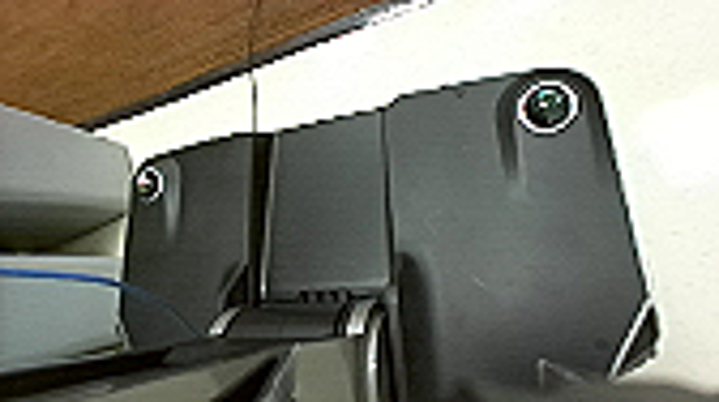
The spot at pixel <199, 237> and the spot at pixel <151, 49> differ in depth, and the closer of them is the spot at pixel <199, 237>.
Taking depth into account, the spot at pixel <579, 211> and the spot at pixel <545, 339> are 13.0 cm apart.
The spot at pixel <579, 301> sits 37.1 cm from the camera.
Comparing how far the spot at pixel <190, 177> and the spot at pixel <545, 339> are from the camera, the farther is the spot at pixel <190, 177>.
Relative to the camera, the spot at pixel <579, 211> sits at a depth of 38.2 cm.
